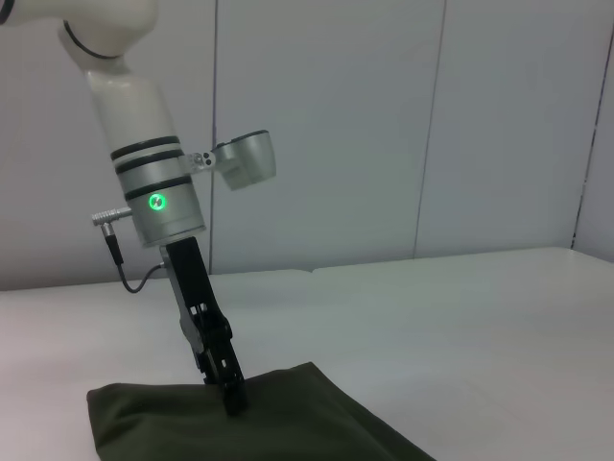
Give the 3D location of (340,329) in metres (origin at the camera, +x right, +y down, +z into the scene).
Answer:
(0.035, 0.122, 0.726)

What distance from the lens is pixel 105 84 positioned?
1.537ft

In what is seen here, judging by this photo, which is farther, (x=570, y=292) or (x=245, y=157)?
(x=570, y=292)

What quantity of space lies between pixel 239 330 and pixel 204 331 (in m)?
0.225

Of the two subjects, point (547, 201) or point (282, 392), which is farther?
point (547, 201)

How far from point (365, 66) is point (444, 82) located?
158mm

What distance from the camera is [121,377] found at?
58.1 centimetres

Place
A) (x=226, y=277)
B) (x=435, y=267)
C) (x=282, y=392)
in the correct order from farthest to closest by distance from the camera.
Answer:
(x=435, y=267) → (x=226, y=277) → (x=282, y=392)

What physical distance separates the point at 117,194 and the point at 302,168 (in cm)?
28.9

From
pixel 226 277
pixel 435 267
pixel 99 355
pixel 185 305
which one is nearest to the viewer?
pixel 185 305

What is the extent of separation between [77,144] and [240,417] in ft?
1.604

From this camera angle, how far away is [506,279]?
3.224ft

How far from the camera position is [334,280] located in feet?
3.007

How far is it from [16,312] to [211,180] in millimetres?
325

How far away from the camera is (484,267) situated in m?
1.040

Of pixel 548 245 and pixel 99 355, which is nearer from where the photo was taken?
pixel 99 355

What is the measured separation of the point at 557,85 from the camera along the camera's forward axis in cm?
110.4

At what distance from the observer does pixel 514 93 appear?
1071 mm

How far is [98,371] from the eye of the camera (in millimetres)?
591

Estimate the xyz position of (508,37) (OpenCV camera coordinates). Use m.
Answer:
(0.345, -0.342, 1.032)

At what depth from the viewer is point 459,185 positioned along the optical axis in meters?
1.084

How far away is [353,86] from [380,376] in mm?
509

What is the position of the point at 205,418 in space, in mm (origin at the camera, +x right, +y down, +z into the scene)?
(-90, 157, 494)
